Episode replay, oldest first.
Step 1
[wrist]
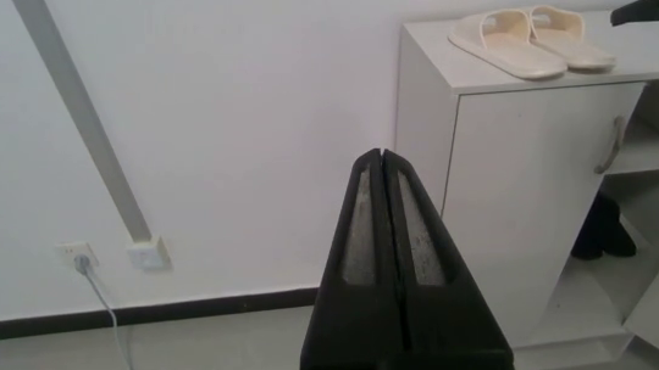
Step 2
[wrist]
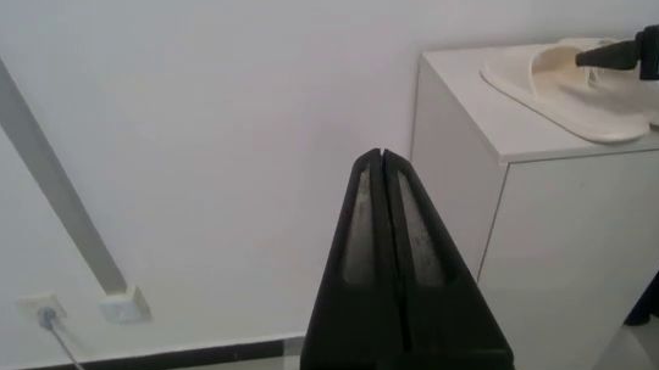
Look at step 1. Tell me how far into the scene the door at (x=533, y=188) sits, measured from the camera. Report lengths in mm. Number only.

601

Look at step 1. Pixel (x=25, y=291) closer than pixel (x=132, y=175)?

No.

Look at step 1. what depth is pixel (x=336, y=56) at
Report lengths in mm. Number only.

751

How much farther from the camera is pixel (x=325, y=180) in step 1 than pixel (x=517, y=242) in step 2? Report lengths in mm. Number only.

476

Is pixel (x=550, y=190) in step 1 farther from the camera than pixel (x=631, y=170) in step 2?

Yes.

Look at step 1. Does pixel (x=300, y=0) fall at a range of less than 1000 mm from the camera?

Yes.

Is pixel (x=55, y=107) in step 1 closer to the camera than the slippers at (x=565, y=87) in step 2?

No.

